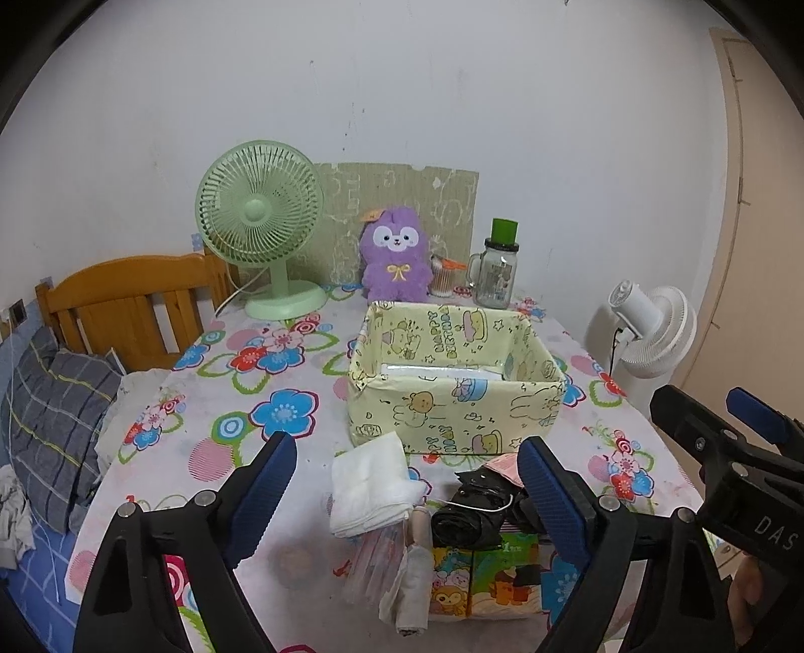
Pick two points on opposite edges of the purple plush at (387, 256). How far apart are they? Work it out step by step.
Actual span: about 12.8 cm
Edge pixels: (364, 258), (427, 253)
Span in the image = sqrt((427 - 364)^2 + (258 - 253)^2) = 63 px
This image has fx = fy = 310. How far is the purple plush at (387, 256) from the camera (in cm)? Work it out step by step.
Distance = focal length * actual span / span in the image = 310 * 12.8 / 63 = 63.0 cm
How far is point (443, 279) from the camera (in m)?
0.65
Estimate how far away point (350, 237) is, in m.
0.66
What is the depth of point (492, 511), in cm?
19.1
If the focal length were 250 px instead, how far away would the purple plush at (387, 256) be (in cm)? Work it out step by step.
Distance = focal length * actual span / span in the image = 250 * 12.8 / 63 = 50.8 cm
